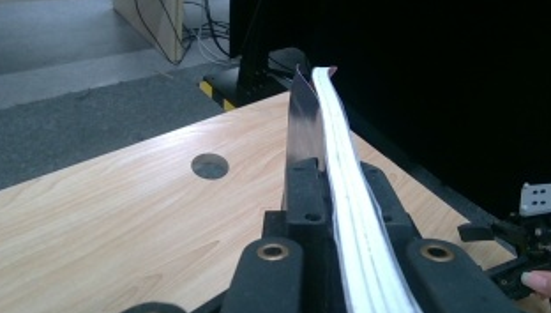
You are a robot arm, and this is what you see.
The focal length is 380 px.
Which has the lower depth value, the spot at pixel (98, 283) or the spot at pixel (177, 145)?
the spot at pixel (98, 283)
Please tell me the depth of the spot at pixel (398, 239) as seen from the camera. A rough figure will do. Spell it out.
three inches
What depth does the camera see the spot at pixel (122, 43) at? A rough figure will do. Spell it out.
seventy-two inches
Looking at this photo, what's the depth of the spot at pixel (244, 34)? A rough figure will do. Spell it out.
sixty-three inches
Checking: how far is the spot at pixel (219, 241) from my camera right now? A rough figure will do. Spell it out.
seventeen inches
